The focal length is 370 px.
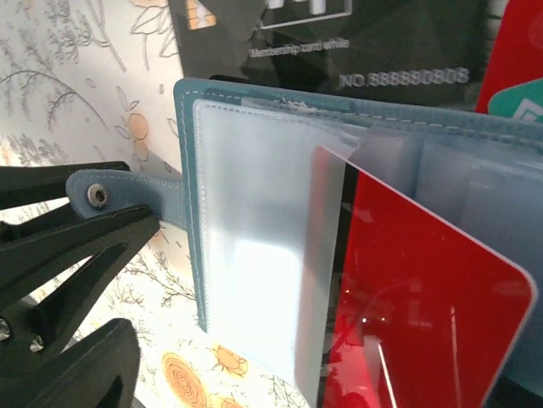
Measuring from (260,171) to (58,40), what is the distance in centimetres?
13.4

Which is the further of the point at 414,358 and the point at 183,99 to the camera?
the point at 183,99

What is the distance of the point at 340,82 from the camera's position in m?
0.088

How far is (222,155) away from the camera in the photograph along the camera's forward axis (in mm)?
102

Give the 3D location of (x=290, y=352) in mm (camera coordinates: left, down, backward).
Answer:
(-6, 46, -113)

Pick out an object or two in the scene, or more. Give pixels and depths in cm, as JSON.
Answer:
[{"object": "red credit card", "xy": [427, 306], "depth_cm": 7.1}]

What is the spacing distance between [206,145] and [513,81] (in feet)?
0.239

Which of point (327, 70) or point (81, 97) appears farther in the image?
point (81, 97)

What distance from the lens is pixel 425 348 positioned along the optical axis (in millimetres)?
76

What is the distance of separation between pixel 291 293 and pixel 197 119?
5.6cm

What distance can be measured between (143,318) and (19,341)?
3.13 inches

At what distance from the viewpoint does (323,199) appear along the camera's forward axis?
85 millimetres

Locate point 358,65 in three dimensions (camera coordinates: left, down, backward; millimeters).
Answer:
(-20, -32, -85)

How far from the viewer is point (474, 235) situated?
0.070 meters

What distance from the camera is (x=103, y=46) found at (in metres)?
0.143

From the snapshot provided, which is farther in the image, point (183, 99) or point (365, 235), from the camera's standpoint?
point (183, 99)

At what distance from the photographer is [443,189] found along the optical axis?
72mm

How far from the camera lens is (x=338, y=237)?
0.084m
